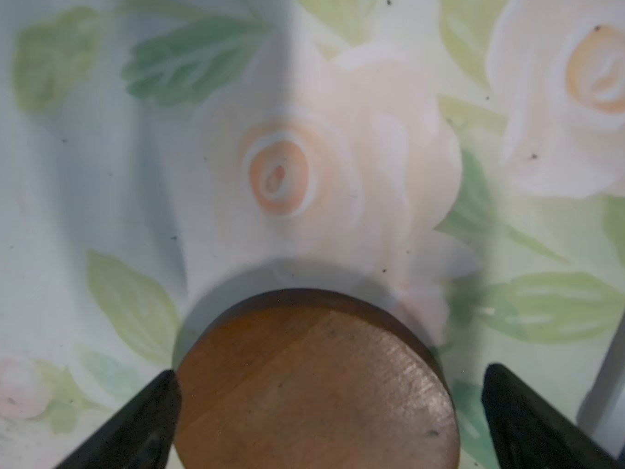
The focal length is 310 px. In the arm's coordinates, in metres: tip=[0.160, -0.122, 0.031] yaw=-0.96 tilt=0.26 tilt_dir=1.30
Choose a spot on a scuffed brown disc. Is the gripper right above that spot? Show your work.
Scuffed brown disc: pixel (313, 387)
Spot straight below the gripper: (331, 354)
Gap right in the picture ≈ -0.006 m
Gap up in the picture ≈ -0.014 m
Picture right, in the arm's axes = (cos(yaw), sin(yaw)) = (cos(-0.96), sin(-0.96)) = (0.574, -0.819)
Picture up, in the arm's axes = (-sin(yaw), cos(yaw)) = (0.819, 0.574)
Move = gap right × picture right + gap up × picture up = -0.006 × (0.574, -0.819) + (-0.014) × (0.819, 0.574) = (-0.015, -0.003) m
New position = tip + move = (0.160, -0.122) + (-0.015, -0.003) = (0.145, -0.125) m
Length of the move = √((-0.015)² + (-0.003)²) = 0.015 m
Lined up (within 0.02 m)? 0.015 < 0.02, so yes
